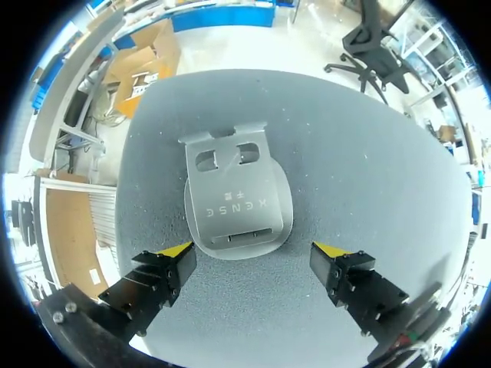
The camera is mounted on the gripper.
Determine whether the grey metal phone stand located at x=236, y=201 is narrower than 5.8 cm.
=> no
